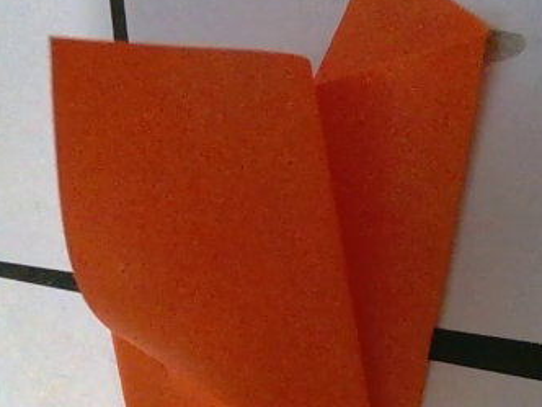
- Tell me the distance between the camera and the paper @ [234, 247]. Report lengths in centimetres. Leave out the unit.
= 7.5
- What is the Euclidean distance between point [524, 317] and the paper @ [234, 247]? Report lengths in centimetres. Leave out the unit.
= 3.3
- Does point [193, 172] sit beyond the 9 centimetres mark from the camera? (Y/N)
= N
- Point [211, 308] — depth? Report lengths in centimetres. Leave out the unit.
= 7.7
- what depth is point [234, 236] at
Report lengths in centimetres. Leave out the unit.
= 7.4
